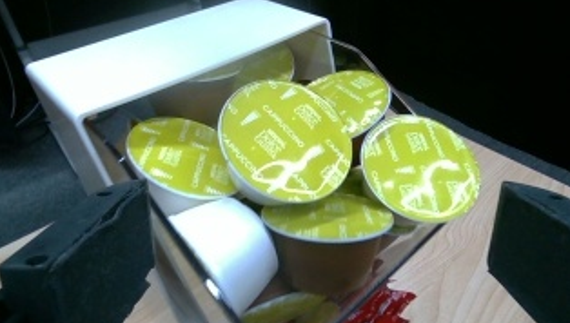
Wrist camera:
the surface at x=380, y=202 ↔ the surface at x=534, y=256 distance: 8.3 cm
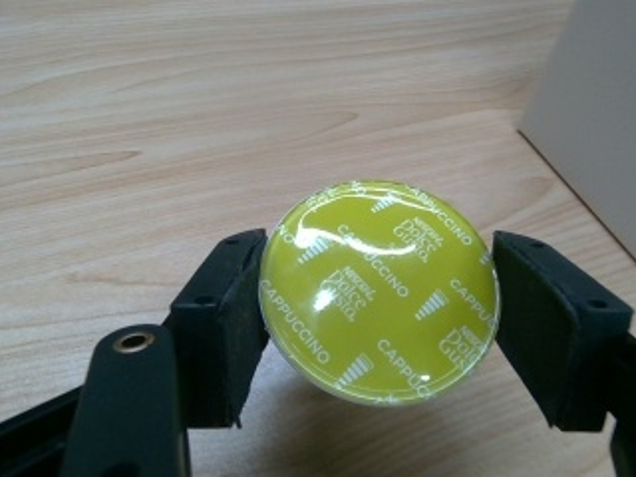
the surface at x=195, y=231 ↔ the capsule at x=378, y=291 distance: 9.7 cm
